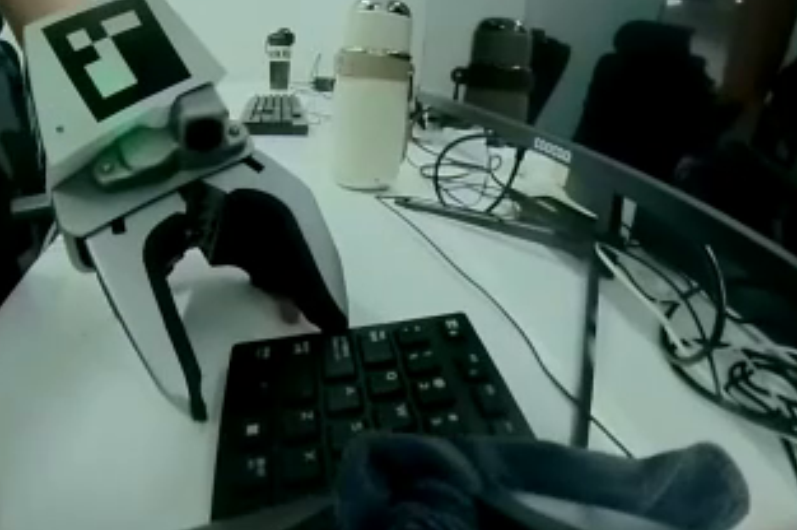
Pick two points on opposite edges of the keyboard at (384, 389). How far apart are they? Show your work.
Real size ≈ 12.3 cm
Edge pixels: (219, 435), (489, 361)
Apparent size = √((489 - 219)² + (435 - 361)²) = 280 px
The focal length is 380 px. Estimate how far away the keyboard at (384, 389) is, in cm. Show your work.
Depth = focal length × real size / apparent size = 380 × 12.3 / 280 = 16.7 cm
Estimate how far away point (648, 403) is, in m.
0.209
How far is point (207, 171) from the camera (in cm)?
16.7
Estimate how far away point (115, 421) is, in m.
0.150
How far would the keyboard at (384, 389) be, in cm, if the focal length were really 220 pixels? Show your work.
Depth = focal length × real size / apparent size = 220 × 12.3 / 280 = 9.7 cm
